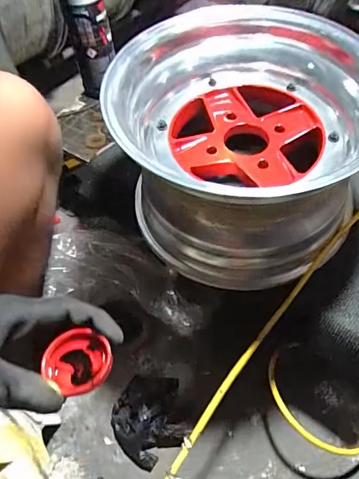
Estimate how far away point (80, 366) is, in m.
0.270
